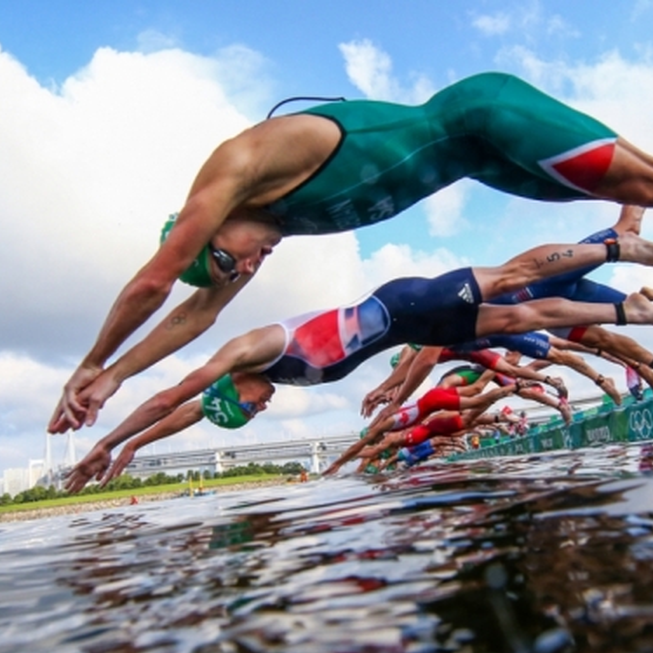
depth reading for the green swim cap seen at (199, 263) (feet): 7
